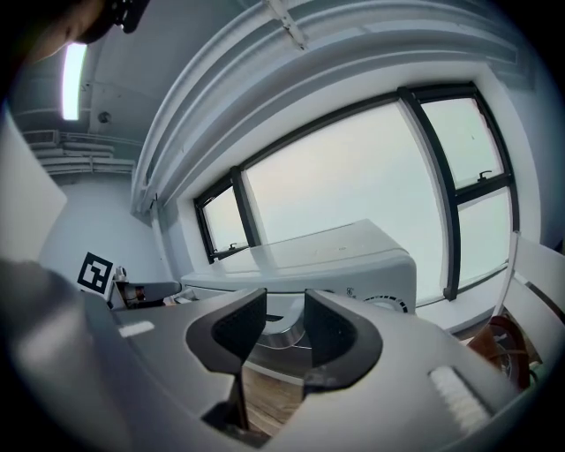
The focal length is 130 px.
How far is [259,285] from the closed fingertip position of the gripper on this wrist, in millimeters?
53

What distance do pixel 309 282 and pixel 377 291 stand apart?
2.40 inches

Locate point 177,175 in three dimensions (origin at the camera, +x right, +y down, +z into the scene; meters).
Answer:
(-1.332, -0.598, 1.326)

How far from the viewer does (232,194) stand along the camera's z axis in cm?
140.4

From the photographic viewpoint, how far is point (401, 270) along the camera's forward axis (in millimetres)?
81

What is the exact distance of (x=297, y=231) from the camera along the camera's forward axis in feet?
3.784

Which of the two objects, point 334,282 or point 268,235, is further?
point 268,235

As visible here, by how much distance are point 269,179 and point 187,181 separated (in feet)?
3.269

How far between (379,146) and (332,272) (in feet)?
3.587

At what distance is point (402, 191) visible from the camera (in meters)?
0.748

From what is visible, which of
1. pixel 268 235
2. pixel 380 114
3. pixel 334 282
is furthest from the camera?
pixel 268 235

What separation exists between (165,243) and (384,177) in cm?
295.1

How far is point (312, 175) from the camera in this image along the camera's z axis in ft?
3.357

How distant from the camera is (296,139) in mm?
1024

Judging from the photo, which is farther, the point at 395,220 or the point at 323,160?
the point at 323,160

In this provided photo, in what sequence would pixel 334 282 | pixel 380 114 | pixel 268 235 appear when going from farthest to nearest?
pixel 268 235, pixel 380 114, pixel 334 282

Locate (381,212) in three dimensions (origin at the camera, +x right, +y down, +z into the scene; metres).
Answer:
(0.690, -0.081, 0.834)

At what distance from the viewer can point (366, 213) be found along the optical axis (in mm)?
884

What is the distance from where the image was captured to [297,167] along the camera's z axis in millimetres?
1063

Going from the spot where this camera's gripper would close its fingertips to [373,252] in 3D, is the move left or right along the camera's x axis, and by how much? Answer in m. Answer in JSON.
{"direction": "right", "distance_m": 0.091}

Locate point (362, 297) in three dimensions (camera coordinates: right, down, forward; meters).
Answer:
(0.066, 0.064, 0.096)

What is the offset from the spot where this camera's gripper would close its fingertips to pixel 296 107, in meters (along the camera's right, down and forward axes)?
(0.076, -0.818, 0.603)

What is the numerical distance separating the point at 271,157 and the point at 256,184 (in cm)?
30.3

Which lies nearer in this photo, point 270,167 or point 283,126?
point 283,126

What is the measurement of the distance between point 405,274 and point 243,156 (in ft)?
4.459

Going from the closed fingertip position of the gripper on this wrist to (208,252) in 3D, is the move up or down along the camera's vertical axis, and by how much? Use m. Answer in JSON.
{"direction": "down", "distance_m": 0.362}

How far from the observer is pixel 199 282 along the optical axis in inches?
7.87
